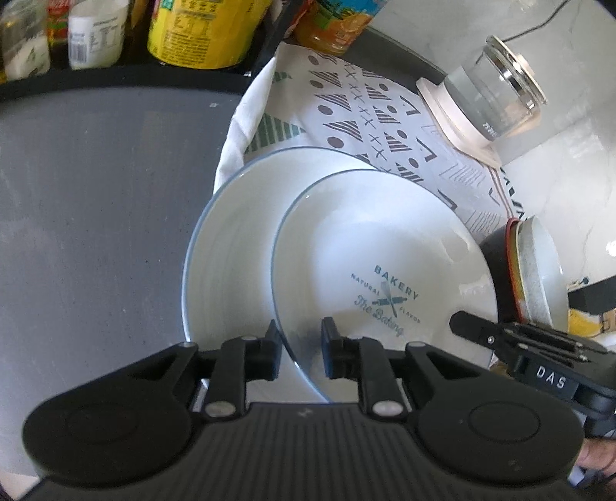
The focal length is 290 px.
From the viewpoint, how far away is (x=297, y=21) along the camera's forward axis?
27.8 cm

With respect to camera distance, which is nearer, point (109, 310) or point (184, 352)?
point (184, 352)

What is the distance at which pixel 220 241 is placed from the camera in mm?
144

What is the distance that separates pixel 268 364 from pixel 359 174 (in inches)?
5.30

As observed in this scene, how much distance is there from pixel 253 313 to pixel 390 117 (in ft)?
1.060

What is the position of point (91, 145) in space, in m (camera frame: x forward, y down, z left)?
(0.160, -0.085, 0.160)

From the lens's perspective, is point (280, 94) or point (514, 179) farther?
point (514, 179)

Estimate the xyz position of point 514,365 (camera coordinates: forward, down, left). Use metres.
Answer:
(0.123, 0.062, -0.121)

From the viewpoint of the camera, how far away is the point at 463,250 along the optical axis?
7.98 inches

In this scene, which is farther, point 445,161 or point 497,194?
point 497,194

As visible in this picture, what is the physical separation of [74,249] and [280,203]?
0.453ft

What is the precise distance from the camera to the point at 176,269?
0.558 ft

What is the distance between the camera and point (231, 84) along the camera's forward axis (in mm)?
219

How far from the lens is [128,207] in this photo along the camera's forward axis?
0.540 ft

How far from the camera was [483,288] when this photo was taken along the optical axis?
18.9 cm

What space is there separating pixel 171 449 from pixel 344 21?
16.23 inches

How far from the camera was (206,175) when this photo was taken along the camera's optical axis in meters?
0.198

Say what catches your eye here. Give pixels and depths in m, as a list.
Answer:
- tabletop [96, 174]: 0.158 m
